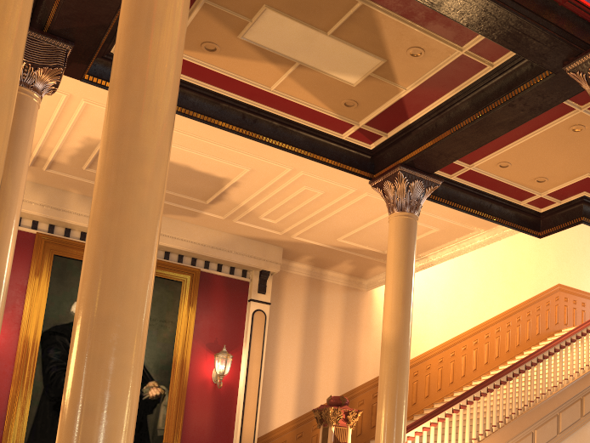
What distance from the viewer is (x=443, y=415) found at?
32.7 ft

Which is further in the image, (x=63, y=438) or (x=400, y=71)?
(x=400, y=71)

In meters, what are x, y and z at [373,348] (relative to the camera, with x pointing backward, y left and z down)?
(-14.33, -1.54, 2.46)

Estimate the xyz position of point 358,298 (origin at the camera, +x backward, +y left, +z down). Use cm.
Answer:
(-1451, -124, 148)

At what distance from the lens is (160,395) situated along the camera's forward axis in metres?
11.9

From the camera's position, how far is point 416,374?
14626 millimetres

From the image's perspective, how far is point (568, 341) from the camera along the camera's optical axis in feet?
38.0

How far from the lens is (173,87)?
428 cm

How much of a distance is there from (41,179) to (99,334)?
8383 millimetres

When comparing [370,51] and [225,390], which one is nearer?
[370,51]

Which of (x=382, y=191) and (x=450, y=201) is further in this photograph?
(x=450, y=201)

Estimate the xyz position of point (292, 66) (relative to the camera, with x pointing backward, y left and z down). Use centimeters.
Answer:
(-789, 3, -152)

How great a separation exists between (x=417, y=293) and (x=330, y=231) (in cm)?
371

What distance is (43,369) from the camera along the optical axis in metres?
11.2

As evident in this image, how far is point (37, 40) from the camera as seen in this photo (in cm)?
729

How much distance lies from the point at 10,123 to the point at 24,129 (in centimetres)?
431

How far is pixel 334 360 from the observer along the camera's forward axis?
13848 mm

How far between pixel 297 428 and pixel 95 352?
9974 millimetres

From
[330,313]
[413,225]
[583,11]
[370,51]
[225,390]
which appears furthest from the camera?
[330,313]

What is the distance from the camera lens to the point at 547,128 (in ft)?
27.3

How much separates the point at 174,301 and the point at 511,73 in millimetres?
7069

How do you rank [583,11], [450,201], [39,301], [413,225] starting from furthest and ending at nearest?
[39,301], [450,201], [413,225], [583,11]

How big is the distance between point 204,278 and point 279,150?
377cm
